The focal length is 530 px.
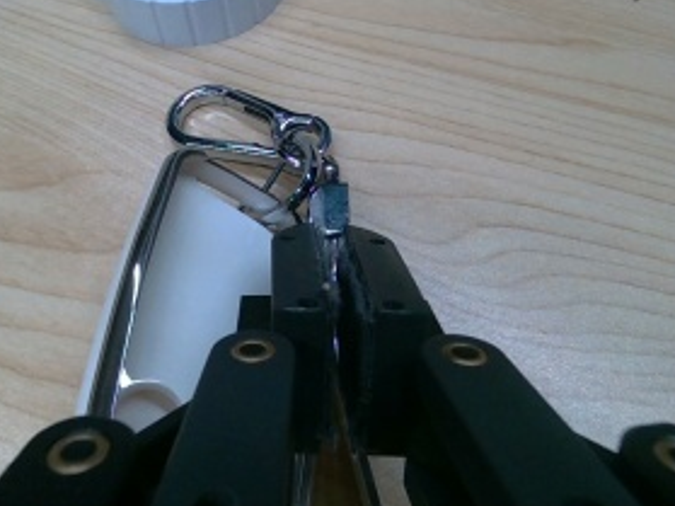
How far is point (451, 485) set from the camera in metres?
0.066

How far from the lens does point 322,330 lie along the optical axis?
78 millimetres

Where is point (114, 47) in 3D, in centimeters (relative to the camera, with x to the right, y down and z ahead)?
(-6.8, -6.3, 15.5)

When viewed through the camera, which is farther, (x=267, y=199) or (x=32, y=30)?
(x=32, y=30)

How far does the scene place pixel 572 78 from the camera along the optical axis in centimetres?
15.1

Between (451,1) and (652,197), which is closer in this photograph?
(652,197)

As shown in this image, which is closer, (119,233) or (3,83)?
(119,233)

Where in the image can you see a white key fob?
(189, 277)

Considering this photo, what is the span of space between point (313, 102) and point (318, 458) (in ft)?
0.316

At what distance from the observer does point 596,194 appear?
0.135 metres

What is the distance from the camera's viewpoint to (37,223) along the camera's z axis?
0.127m

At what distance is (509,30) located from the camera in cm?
16.0

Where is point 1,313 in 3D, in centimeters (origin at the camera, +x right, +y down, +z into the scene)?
(-7.9, 1.4, 11.6)

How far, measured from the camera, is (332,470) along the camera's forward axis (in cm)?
8.6

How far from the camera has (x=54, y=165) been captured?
0.135 m

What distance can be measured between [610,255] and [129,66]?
13.9 cm

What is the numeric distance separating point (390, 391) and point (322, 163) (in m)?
0.064

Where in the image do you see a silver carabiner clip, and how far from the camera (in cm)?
[240,117], 14.2 cm

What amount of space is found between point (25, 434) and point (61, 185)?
6.3cm
